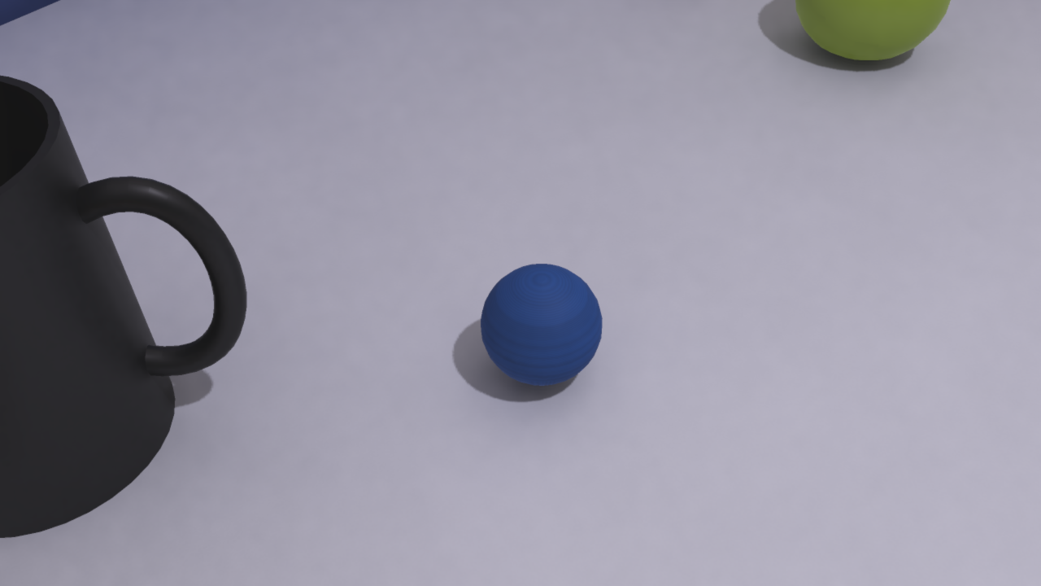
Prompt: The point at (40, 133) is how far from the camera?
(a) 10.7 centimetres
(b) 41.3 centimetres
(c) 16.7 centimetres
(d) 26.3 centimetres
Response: (d) 26.3 centimetres

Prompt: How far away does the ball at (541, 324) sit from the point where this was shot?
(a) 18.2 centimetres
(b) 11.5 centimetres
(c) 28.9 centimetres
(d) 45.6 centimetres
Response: (c) 28.9 centimetres

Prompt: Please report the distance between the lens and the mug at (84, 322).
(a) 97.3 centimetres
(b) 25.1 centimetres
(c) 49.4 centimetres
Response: (b) 25.1 centimetres

